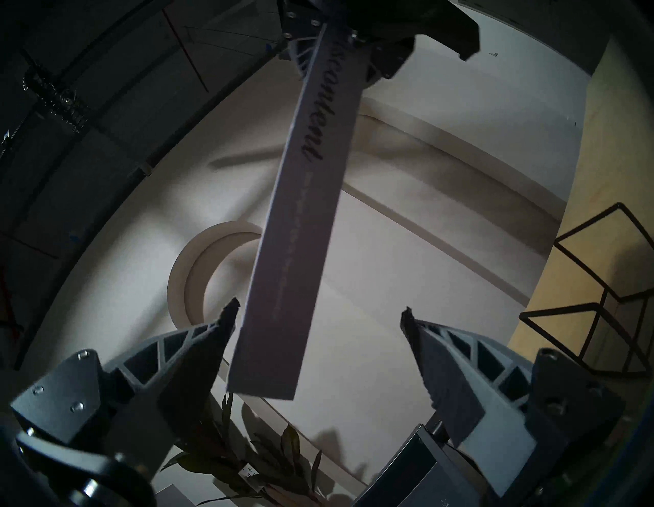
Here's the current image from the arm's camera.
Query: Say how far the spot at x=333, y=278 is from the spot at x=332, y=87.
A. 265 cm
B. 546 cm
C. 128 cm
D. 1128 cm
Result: C
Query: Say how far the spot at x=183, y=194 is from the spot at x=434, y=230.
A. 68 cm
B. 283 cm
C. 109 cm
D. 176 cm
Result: D
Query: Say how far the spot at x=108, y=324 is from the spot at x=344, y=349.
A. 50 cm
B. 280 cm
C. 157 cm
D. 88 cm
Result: C
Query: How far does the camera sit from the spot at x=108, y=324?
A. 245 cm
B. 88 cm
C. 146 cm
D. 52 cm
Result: C
